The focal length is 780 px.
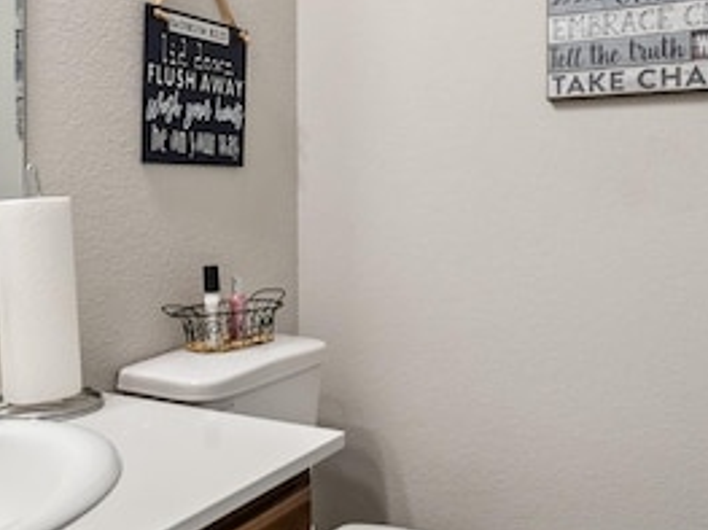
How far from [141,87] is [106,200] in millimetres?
226

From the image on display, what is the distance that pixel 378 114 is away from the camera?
5.76 ft

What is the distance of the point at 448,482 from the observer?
5.79 feet

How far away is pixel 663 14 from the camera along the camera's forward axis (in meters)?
1.40

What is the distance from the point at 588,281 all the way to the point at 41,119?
106 cm

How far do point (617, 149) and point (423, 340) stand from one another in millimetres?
591

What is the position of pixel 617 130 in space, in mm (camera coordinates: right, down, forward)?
(511, -265, 1495)

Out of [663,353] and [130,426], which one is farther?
[663,353]

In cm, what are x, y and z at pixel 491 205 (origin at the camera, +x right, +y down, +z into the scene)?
(29, -13, 164)

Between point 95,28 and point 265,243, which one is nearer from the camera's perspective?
point 95,28

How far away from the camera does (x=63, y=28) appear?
131 cm

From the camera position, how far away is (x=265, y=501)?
101 cm

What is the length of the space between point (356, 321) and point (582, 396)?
0.54 meters

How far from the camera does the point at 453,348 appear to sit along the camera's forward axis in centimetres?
172

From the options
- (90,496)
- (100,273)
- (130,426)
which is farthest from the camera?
(100,273)

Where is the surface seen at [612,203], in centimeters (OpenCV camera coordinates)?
(50, -12, 152)

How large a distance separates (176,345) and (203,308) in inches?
3.8

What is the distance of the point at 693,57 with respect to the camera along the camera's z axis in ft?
4.55

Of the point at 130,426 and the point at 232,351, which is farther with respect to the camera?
the point at 232,351

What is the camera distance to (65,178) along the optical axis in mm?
1332

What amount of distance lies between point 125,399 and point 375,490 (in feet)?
2.50

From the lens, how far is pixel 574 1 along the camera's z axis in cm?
148

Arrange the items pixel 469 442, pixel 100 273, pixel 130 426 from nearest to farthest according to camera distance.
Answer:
1. pixel 130 426
2. pixel 100 273
3. pixel 469 442
